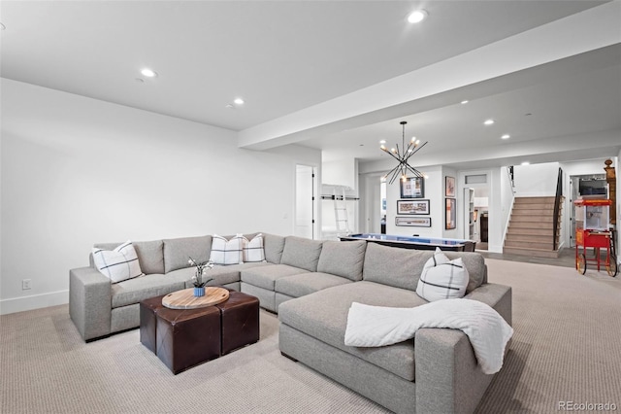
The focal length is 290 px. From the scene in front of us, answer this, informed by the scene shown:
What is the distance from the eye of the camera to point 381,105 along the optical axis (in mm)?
3518

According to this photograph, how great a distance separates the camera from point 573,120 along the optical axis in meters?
5.00

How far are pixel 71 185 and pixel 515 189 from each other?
12164mm

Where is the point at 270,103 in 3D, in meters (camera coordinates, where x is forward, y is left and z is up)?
(4.30, 0.59, 1.52)

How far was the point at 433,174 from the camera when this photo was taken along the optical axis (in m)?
8.65

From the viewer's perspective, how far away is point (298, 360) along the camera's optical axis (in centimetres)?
235

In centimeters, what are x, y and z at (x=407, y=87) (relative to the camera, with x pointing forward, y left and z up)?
(330, -109, 134)

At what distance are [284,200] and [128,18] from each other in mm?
4515

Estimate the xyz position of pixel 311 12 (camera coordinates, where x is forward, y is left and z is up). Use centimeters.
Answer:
(230, -1, 153)

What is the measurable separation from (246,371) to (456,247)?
341 cm

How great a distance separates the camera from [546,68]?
2.52 meters

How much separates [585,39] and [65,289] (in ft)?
20.2

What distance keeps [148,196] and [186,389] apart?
3.40m

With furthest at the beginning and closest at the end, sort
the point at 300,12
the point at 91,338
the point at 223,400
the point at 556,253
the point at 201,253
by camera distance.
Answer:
1. the point at 556,253
2. the point at 201,253
3. the point at 91,338
4. the point at 300,12
5. the point at 223,400

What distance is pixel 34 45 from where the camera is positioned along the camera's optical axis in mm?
2789

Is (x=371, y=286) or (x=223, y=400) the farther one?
(x=371, y=286)

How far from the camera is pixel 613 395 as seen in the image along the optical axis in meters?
1.94

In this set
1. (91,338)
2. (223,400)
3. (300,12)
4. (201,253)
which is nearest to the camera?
(223,400)

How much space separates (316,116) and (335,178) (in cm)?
509

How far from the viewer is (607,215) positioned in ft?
19.0

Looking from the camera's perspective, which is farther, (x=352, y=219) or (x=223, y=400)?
(x=352, y=219)

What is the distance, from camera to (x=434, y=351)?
1.54 m

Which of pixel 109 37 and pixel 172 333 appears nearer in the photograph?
pixel 172 333
